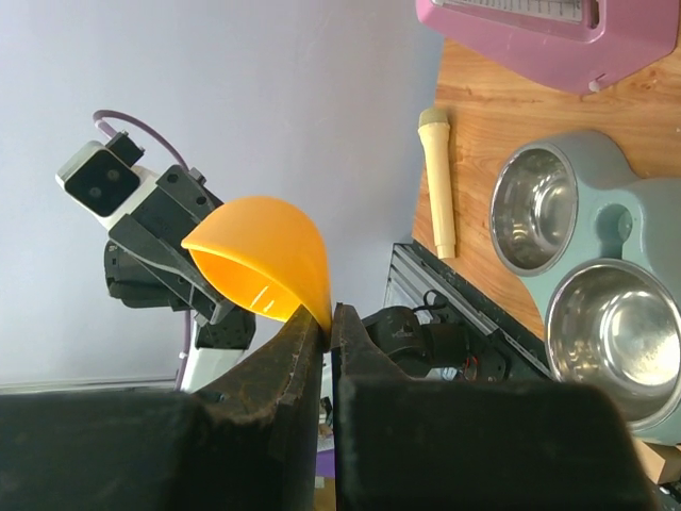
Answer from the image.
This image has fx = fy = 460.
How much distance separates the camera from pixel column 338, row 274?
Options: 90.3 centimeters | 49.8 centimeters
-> 90.3 centimeters
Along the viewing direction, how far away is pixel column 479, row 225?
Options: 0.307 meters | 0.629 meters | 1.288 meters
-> 0.629 meters
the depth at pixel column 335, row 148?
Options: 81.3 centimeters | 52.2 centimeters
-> 81.3 centimeters
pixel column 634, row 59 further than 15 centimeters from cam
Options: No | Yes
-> Yes
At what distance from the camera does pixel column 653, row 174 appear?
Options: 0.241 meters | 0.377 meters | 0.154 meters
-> 0.377 meters
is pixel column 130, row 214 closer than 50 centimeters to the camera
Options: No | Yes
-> Yes
